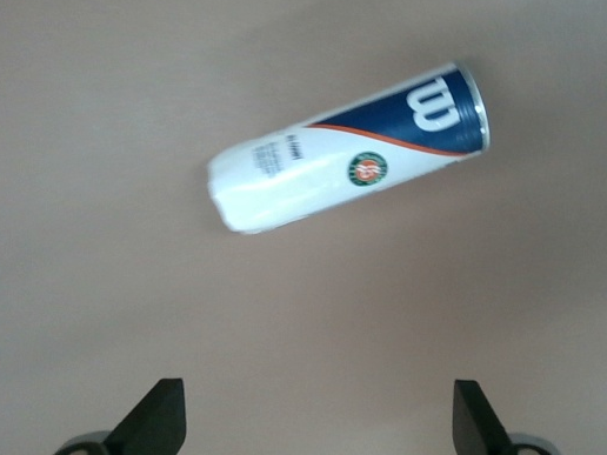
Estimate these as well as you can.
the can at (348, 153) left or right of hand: right
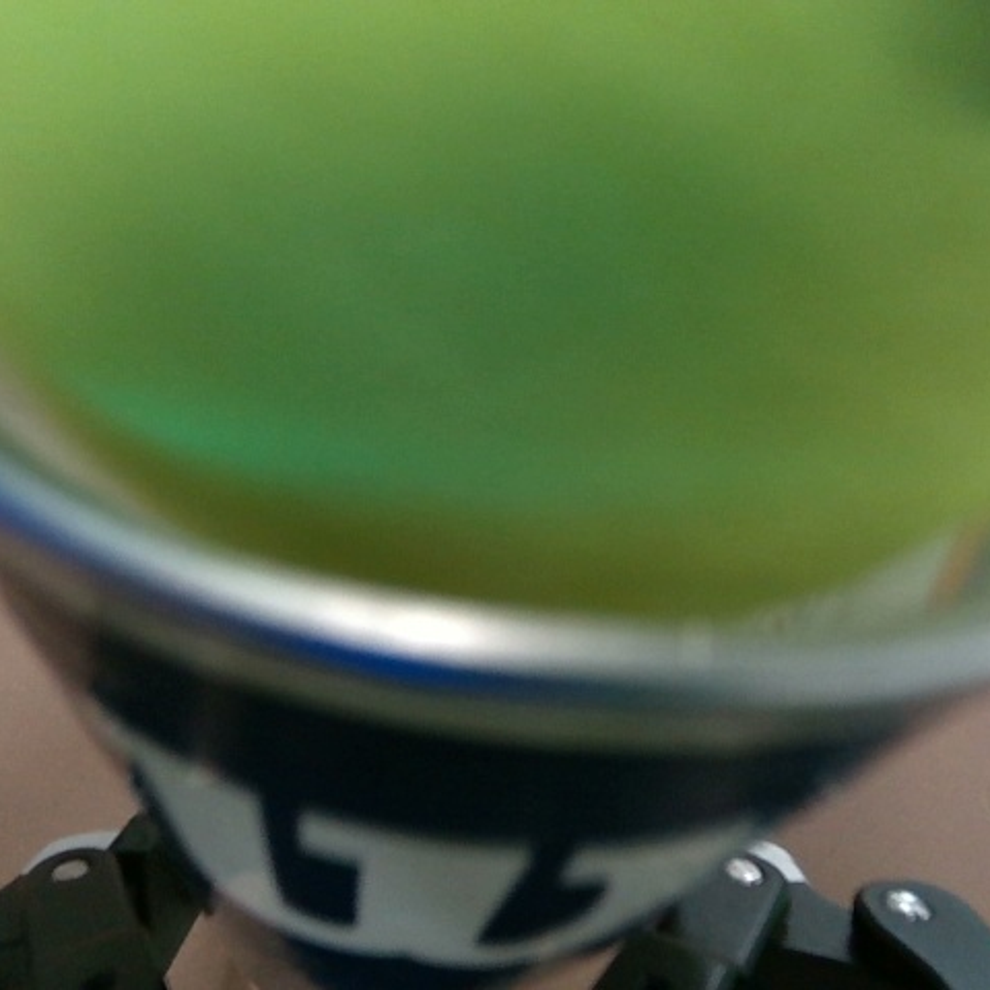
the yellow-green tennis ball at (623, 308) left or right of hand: right
